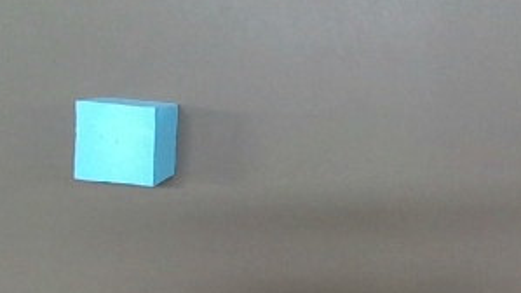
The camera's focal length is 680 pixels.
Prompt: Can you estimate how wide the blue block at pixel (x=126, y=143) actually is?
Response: 2.9 inches, roughly.

